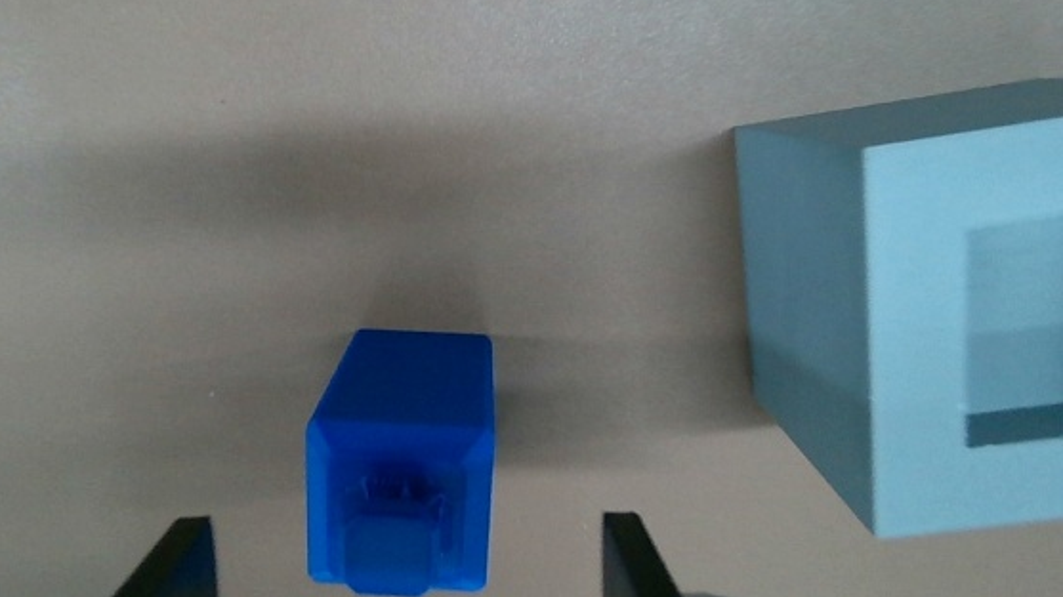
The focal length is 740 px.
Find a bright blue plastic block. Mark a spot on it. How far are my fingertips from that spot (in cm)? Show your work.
Where the fingertips would meet: pixel (414, 516), depth ≈ 15.5 cm
Bright blue plastic block: pixel (403, 420), depth ≈ 17.6 cm
Forward = object depth − fingertip depth = 17.6 − 15.5 = 2.1 cm
Right of the fingertips ≈ -0.4 cm
Down from the fingertips ≈ -1.6 cm
Total distance = √(forward² + right² + down²) = √(2.1² + (-0.4)² + (-1.6)²) = 2.7 cm
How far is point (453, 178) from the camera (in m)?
0.226
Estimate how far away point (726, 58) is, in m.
0.215
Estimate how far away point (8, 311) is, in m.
0.240
